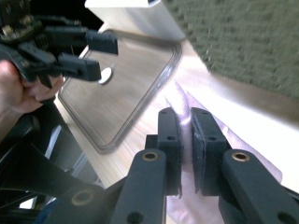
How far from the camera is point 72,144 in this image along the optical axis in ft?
5.102

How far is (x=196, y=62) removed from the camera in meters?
0.268

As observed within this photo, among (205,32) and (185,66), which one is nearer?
(205,32)

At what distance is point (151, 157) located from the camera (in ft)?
0.224

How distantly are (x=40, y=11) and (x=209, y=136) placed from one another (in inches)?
51.42

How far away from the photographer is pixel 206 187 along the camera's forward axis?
0.251 feet

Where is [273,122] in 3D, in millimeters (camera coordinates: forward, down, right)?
(174, 10, 112)

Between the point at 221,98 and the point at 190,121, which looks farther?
the point at 221,98

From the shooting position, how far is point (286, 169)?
0.153 meters

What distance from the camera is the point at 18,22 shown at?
0.246 m

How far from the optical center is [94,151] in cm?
31.8

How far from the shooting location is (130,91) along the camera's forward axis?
0.331 meters

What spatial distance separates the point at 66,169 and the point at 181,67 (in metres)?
1.409

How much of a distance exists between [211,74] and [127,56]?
195 mm

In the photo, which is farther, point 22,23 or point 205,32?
point 22,23

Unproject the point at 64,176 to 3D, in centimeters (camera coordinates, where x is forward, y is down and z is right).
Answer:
(52.5, 16.1, -21.0)

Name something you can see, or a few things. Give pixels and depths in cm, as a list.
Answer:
- pink cloth (179, 100): 9.9 cm

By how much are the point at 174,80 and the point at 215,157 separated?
216 mm
